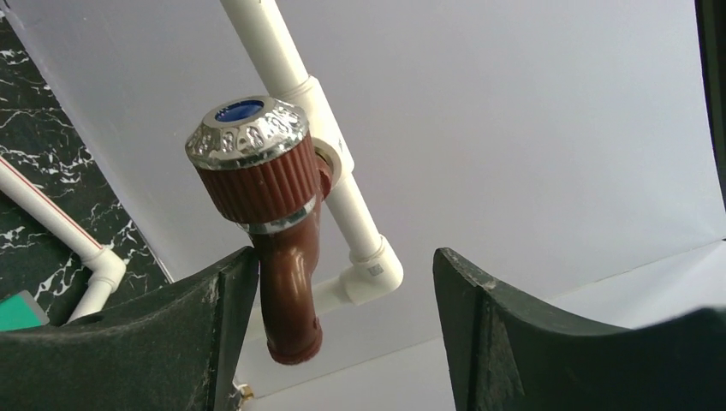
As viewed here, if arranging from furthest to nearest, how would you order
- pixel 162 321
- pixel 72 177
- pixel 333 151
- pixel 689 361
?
pixel 72 177 → pixel 333 151 → pixel 162 321 → pixel 689 361

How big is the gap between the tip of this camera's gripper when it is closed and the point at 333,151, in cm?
6.8

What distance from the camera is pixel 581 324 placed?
69 mm

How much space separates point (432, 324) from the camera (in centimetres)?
72.0

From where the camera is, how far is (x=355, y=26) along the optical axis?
21.98 inches

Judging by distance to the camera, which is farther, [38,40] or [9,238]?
[38,40]

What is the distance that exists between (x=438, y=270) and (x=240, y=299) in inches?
2.77

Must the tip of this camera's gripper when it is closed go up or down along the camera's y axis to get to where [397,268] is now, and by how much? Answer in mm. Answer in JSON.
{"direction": "down", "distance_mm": 30}

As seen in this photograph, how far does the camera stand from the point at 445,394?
1.970 feet

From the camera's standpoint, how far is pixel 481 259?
682mm

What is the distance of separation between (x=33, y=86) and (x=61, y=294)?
0.993ft

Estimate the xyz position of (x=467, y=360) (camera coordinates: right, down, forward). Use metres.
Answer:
(0.029, 0.042, 0.101)

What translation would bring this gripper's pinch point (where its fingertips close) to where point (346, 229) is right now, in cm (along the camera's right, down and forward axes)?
(-0.5, -0.3, 11.7)

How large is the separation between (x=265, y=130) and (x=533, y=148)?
0.612 metres

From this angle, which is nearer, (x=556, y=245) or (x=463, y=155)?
(x=463, y=155)

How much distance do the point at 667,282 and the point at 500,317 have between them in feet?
2.537

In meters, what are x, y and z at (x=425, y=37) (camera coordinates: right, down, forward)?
(0.094, -0.263, 0.564)

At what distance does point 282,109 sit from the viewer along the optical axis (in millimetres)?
111

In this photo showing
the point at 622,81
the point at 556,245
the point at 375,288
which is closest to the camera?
the point at 375,288

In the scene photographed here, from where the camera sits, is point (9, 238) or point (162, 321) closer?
point (162, 321)

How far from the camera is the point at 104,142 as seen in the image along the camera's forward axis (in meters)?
0.585

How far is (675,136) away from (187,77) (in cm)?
80.8

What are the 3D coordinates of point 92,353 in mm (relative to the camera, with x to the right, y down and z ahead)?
(-42, 22, 57)

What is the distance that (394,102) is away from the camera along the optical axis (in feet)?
1.949

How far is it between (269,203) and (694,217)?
84.6 centimetres

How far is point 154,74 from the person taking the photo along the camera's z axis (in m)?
0.562

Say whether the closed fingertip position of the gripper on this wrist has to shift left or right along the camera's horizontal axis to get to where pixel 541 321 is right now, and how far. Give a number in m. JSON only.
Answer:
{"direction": "right", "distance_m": 0.042}
